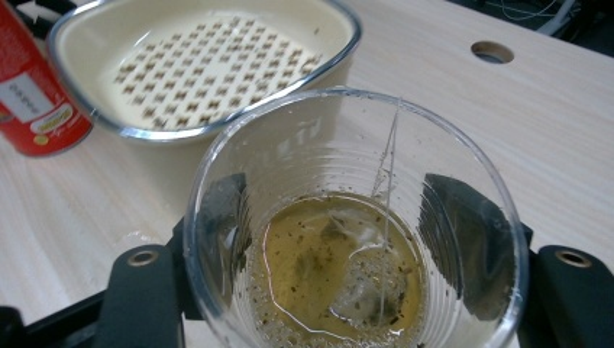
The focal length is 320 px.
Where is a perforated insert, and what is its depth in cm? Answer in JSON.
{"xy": [199, 74], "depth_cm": 18.4}
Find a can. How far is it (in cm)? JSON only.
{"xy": [45, 126], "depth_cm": 26.3}
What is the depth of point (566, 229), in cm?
23.9
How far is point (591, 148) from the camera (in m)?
0.287
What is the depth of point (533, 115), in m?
0.314
